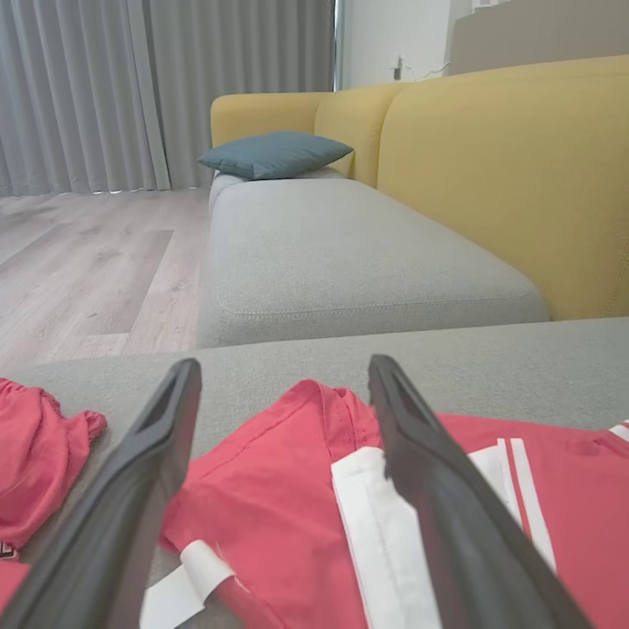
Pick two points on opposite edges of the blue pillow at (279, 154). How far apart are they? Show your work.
True span ≈ 62.4 cm
Opposite edges: (202, 164), (348, 146)
Span in pixels = √((348 - 202)² + (164 - 146)²) = 147 px
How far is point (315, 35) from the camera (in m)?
3.243
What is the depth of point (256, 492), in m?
0.236
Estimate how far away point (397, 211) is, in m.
1.080
